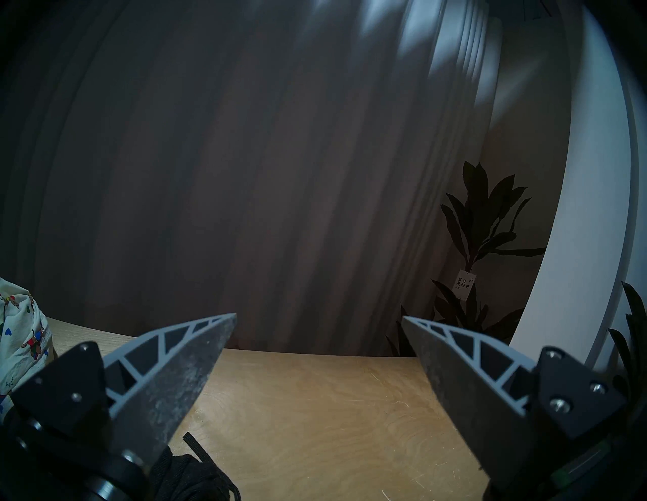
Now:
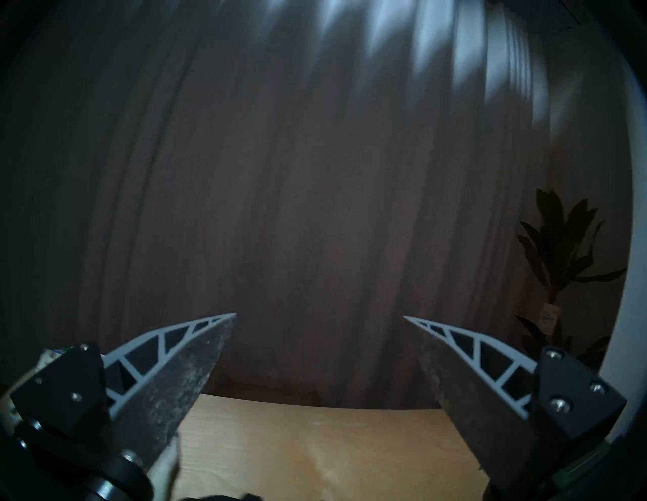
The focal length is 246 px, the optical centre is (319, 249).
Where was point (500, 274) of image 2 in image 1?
[422, 241]
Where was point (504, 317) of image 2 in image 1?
[423, 282]
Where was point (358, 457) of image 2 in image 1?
[243, 394]
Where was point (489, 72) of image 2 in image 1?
[438, 45]
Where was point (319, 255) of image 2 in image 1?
[243, 206]
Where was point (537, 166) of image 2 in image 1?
[471, 144]
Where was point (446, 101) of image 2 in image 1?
[389, 65]
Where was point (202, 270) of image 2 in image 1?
[114, 215]
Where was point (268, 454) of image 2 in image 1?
hidden
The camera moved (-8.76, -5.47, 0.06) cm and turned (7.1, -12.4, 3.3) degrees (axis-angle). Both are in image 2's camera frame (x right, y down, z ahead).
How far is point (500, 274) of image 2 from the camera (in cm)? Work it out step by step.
Match in image 1: (422, 241)
Lens distortion: too large to triangulate
Depth by eye ≈ 112.3 cm
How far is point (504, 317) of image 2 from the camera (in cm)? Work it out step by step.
Match in image 1: (423, 282)
Lens distortion: too large to triangulate
Depth by eye ≈ 116.5 cm
